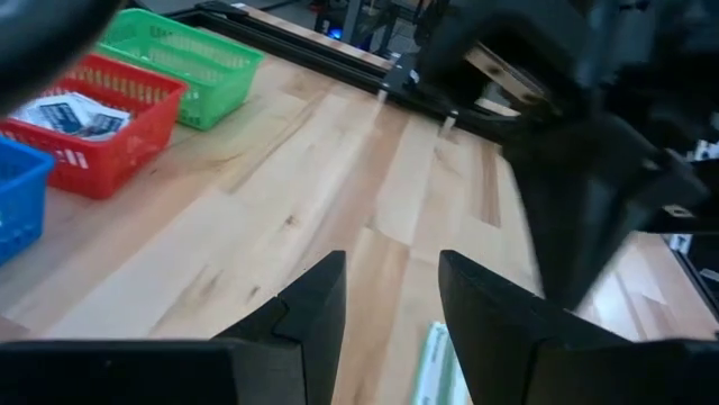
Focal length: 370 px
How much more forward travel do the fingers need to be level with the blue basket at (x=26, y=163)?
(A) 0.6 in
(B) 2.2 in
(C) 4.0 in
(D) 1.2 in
C
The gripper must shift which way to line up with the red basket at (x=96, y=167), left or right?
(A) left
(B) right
A
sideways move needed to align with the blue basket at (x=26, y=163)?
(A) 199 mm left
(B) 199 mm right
A
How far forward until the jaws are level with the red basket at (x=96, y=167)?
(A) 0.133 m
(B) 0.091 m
A
